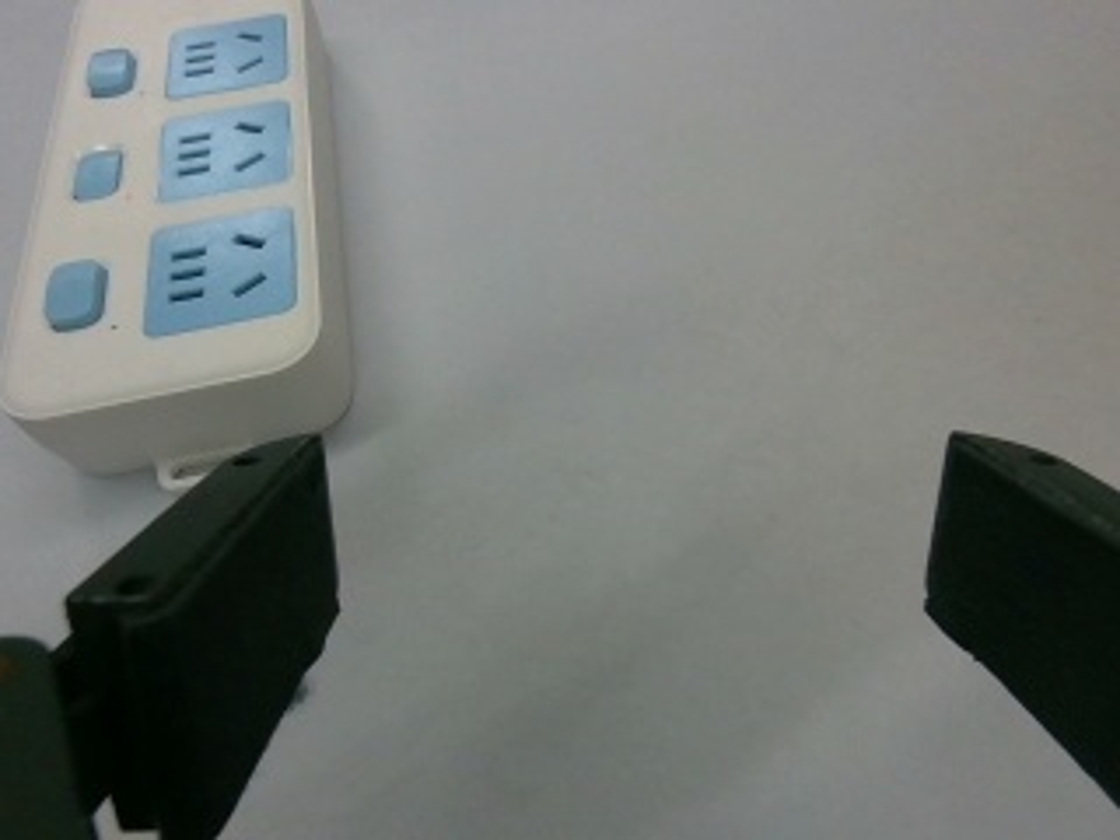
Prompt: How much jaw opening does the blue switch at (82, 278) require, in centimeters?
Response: 1.3 centimeters

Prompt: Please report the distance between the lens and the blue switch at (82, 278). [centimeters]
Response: 17.4 centimeters

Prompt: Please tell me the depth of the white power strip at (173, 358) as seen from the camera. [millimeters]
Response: 163 millimeters

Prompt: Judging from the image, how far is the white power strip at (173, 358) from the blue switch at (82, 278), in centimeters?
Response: 3.4 centimeters

